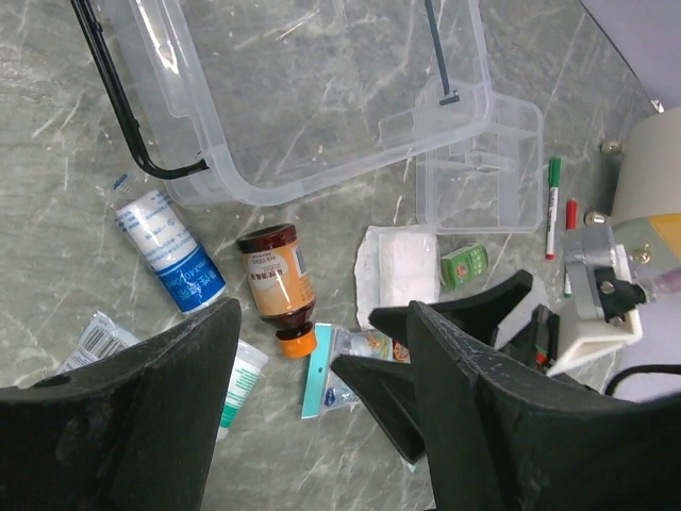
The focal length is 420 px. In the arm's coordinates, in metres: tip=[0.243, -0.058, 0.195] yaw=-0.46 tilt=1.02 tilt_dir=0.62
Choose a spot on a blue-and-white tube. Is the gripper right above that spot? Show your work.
Blue-and-white tube: pixel (193, 279)
Where the gripper would land: (202, 283)
Error right in the image ≈ -0.006 m
Error up in the image ≈ 0.003 m
Image right, in the arm's axes = (cos(yaw), sin(yaw)) = (cos(-0.46), sin(-0.46)) = (0.896, -0.444)
Image up, in the arm's axes = (-sin(yaw), cos(yaw)) = (0.444, 0.896)
Move = error right × image right + error up × image up = -0.006 × (0.896, -0.444) + 0.003 × (0.444, 0.896) = (-0.004, 0.005) m
Goal = tip + move = (0.243, -0.058) + (-0.004, 0.005) = (0.239, -0.053) m
Distance to move = √((-0.004)² + 0.005²) = 0.006 m
Lined up (within 0.02 m)? 0.006 < 0.02, so yes
